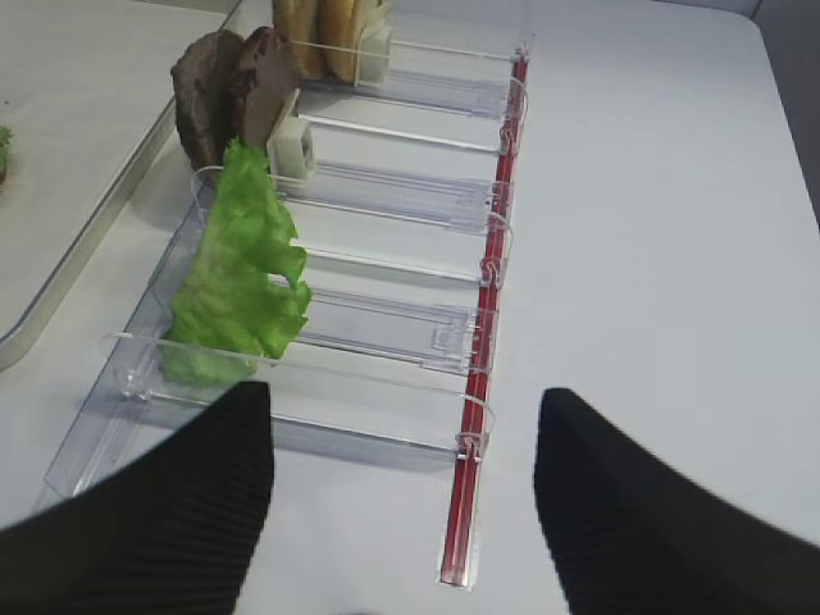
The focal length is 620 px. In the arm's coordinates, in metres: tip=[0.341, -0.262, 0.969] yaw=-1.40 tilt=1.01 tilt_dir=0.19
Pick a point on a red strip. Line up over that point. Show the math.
Red strip: pixel (484, 322)
Where the gripper would land: (419, 592)
Offset right in the picture ≈ 0.038 m
Offset up in the picture ≈ 0.136 m
Picture right, in the arm's axes = (cos(yaw), sin(yaw)) = (cos(-1.40), sin(-1.40)) = (0.170, -0.985)
Picture up, in the arm's axes = (-sin(yaw), cos(yaw)) = (0.985, 0.170)
Move = offset right × picture right + offset up × picture up = 0.038 × (0.170, -0.985) + 0.136 × (0.985, 0.170) = (0.140, -0.014) m
Target = tip + move = (0.341, -0.262) + (0.140, -0.014) = (0.481, -0.276) m
Length of the move = √(0.140² + (-0.014)²) = 0.141 m
Already lined up (within 0.02 m)? 0.141 ≥ 0.02, so no
